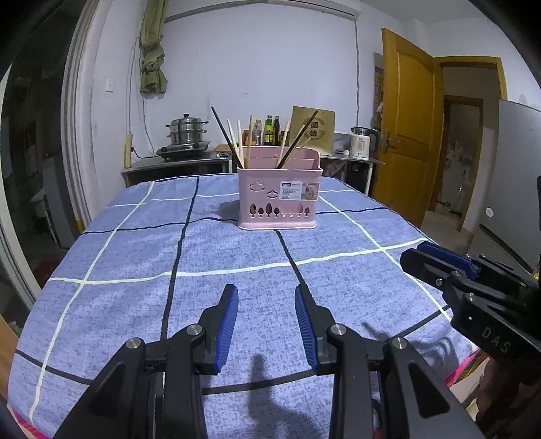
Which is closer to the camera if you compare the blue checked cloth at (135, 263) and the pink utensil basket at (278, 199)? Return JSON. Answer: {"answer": "blue checked cloth"}
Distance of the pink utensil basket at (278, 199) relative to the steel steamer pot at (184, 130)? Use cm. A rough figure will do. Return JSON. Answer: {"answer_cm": 120}
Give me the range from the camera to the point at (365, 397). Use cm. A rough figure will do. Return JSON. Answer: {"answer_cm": 4}
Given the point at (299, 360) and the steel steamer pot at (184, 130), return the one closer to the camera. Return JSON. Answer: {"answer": "point at (299, 360)"}
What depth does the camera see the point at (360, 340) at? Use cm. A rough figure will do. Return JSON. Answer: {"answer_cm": 7}
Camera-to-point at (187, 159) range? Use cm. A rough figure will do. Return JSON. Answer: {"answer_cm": 118}
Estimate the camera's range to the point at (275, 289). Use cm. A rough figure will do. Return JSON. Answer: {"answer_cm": 24}
